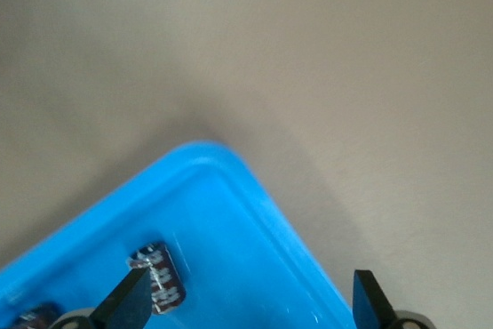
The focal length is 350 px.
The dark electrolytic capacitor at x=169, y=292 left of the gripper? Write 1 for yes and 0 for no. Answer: 1
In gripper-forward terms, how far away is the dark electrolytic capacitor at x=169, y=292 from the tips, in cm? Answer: 8.4
